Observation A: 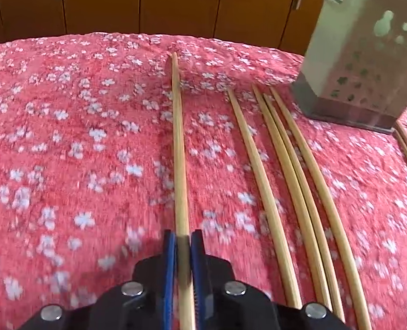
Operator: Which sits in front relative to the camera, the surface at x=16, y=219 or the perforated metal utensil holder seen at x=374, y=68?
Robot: surface at x=16, y=219
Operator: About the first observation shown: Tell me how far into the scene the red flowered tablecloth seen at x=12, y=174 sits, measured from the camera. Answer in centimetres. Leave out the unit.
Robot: 13.1
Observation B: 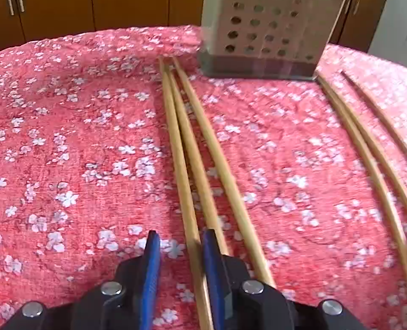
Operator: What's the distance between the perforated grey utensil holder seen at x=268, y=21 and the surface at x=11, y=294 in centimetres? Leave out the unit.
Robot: 26.6
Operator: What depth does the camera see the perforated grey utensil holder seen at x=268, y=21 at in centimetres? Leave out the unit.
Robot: 19.9
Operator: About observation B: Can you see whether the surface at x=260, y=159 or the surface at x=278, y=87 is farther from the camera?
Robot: surface at x=278, y=87
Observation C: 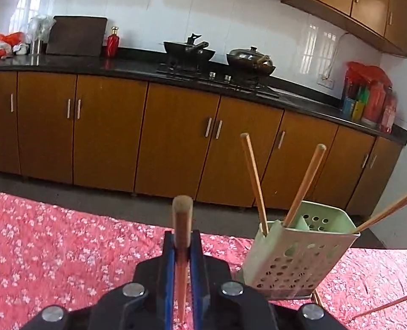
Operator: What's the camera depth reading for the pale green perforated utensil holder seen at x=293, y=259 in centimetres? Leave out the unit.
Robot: 30.2
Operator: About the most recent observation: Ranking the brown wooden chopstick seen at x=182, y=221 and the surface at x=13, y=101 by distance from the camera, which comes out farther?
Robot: surface at x=13, y=101
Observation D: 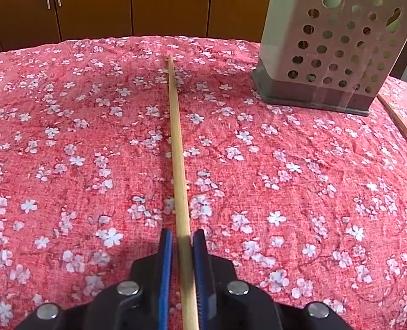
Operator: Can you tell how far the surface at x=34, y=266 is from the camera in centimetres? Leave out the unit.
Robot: 10.4
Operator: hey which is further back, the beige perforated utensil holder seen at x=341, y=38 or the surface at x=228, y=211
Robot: beige perforated utensil holder seen at x=341, y=38
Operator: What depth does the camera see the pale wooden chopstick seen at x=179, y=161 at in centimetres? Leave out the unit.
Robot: 15.4
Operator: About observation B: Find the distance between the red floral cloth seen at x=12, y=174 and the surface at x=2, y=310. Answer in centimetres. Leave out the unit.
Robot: 8.9
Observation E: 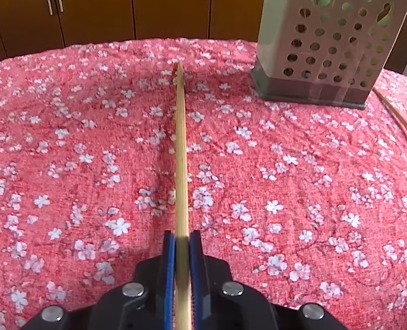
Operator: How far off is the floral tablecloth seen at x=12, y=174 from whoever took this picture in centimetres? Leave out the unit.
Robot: 14.9
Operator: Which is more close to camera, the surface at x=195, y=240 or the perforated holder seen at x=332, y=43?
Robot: surface at x=195, y=240
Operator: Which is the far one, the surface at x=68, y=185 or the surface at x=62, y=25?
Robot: surface at x=62, y=25
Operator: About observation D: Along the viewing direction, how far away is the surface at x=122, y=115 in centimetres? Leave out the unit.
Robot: 18.5
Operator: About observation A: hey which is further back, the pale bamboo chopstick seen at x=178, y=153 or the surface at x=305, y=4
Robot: surface at x=305, y=4
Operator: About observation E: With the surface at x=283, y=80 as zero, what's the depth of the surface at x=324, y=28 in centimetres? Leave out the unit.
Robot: -4.2
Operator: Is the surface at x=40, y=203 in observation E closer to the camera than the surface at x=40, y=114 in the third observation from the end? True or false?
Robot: true
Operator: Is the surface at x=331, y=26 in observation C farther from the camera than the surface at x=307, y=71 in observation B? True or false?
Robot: true
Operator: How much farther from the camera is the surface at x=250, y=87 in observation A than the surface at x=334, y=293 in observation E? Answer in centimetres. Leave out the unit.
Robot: 11.5
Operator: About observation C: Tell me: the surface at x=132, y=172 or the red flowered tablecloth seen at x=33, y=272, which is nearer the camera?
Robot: red flowered tablecloth seen at x=33, y=272
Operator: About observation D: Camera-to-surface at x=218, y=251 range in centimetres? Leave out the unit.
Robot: 12.5
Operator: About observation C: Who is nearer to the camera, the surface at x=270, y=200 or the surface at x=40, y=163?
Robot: surface at x=40, y=163
